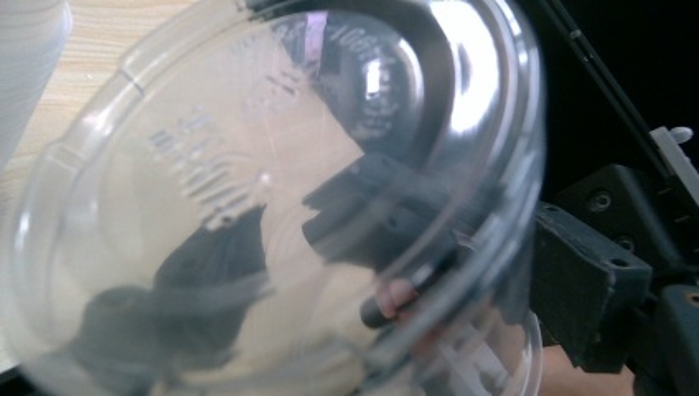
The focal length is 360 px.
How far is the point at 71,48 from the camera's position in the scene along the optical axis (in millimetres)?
232

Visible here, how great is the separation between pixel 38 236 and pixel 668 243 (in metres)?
0.24

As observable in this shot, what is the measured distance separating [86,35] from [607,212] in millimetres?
324

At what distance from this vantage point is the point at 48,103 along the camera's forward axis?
201 millimetres

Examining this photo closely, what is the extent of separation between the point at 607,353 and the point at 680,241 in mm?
48

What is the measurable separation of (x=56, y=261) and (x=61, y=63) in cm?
13.9

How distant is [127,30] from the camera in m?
0.28

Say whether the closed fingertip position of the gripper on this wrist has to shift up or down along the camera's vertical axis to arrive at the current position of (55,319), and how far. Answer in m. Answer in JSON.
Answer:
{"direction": "down", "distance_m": 0.037}

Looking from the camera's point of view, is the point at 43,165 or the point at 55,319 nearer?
the point at 55,319

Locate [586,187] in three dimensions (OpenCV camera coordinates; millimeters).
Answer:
(94, -4, 141)

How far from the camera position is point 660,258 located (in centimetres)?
11.6

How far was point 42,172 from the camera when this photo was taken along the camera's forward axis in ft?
0.58

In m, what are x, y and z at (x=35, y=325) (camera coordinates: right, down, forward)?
(-0.112, 0.045, 0.127)

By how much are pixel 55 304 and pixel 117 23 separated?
0.24 m

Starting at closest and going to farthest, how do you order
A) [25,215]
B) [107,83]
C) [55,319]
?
1. [55,319]
2. [25,215]
3. [107,83]

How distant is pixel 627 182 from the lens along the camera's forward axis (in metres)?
0.13

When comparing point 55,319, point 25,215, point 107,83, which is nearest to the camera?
point 55,319

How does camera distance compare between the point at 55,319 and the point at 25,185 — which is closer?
the point at 55,319

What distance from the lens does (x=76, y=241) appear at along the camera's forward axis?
0.17 m

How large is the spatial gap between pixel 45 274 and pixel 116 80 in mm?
147

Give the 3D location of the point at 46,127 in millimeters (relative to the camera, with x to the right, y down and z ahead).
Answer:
(-164, -38, 193)

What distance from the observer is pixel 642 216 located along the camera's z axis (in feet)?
0.40

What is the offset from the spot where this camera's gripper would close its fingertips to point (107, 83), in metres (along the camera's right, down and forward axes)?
(-0.170, -0.084, 0.122)

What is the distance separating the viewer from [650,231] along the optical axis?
0.12m

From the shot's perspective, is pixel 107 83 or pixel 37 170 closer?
pixel 37 170

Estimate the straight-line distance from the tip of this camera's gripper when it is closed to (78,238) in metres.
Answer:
0.15
